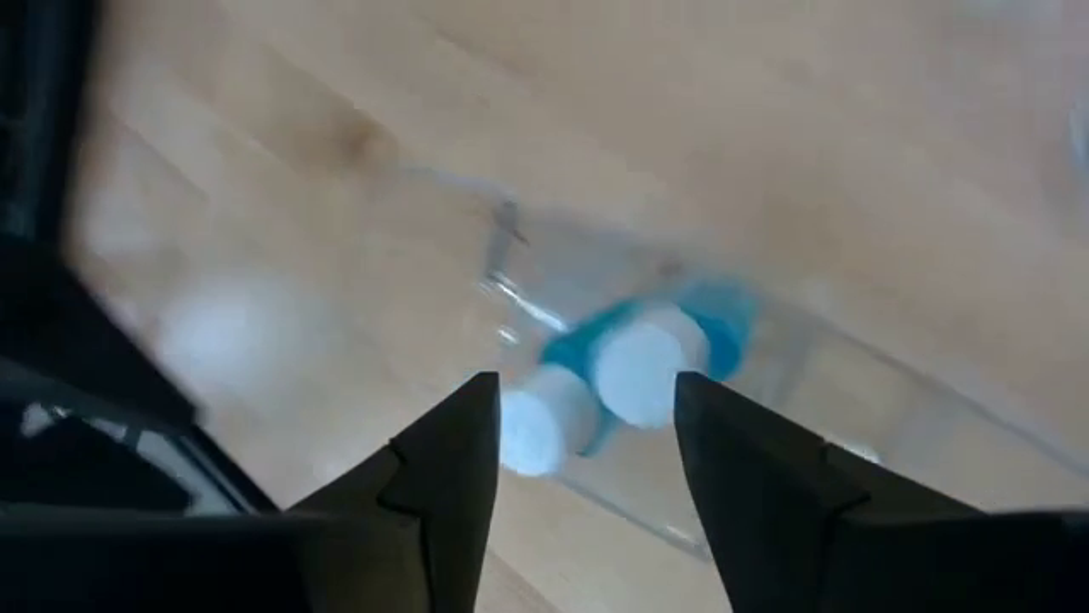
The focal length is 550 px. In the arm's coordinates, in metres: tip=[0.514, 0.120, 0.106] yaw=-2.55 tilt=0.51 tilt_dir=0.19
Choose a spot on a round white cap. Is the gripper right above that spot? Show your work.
Round white cap: pixel (659, 348)
Going straight down, the gripper lands at: (641, 359)
Offset right in the picture ≈ 0.004 m
Offset up in the picture ≈ 0.003 m
Picture right, in the arm's axes = (cos(yaw), sin(yaw)) = (cos(-2.55), sin(-2.55)) = (-0.830, -0.558)
Picture up, in the arm's axes = (-sin(yaw), cos(yaw)) = (0.558, -0.830)
Move = offset right × picture right + offset up × picture up = 0.004 × (-0.830, -0.558) + 0.003 × (0.558, -0.830) = (-0.002, -0.005) m
New position = tip + move = (0.514, 0.120) + (-0.002, -0.005) = (0.512, 0.115) m
Length of the move = √((-0.002)² + (-0.005)²) = 0.005 m
Lined up (within 0.02 m)? 0.005 < 0.02, so yes
